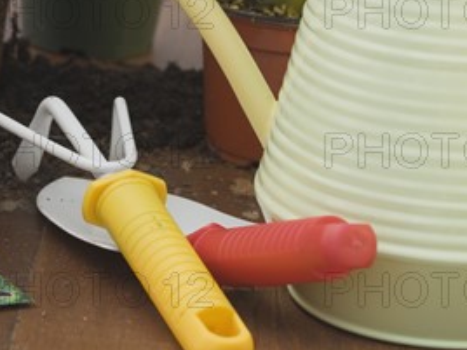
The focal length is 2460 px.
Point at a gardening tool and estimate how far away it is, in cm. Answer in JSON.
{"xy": [232, 241], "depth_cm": 115.7}
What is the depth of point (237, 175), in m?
1.354
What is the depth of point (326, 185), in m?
1.141
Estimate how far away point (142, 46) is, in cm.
155.7
